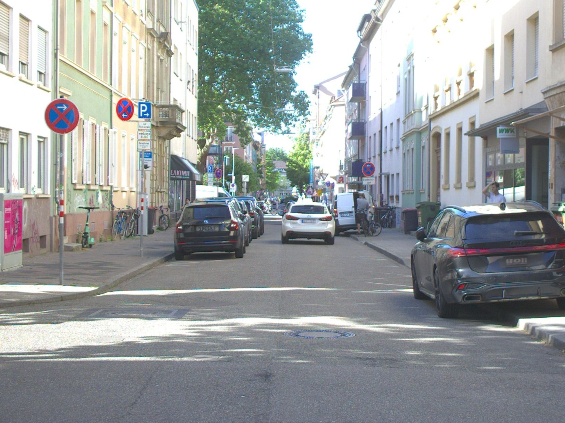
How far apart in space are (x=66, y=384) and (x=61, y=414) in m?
1.24

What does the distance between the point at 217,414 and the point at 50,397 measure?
146 cm

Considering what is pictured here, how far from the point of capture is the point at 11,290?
18580 mm

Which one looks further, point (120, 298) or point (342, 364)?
point (120, 298)

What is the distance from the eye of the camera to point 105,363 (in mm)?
10733

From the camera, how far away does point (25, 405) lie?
28.4 ft

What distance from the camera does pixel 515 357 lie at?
1181 centimetres

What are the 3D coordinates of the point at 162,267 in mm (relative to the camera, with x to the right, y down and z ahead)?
(-2624, 1223, 26472)

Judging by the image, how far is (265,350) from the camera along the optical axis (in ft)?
38.3

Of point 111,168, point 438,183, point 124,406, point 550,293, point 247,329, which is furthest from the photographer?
point 438,183

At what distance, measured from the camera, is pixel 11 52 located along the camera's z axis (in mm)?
26177

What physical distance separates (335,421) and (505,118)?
83.9 ft

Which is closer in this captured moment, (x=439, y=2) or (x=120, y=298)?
(x=120, y=298)

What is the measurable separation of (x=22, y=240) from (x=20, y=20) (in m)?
5.53

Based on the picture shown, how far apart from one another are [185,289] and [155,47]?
3174cm

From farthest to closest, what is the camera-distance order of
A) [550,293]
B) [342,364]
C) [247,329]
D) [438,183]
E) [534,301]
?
[438,183] > [534,301] > [550,293] > [247,329] > [342,364]

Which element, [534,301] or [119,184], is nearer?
[534,301]

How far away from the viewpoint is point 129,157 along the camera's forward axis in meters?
42.8

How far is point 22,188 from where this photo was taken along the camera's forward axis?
87.1 ft

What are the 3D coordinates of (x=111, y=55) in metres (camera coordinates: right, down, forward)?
(-5.48, -4.96, 38.69)

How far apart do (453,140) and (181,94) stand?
2048cm

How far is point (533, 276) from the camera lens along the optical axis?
14737 millimetres

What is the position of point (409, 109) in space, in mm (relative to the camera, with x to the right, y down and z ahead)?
(6452, -5199, 61573)
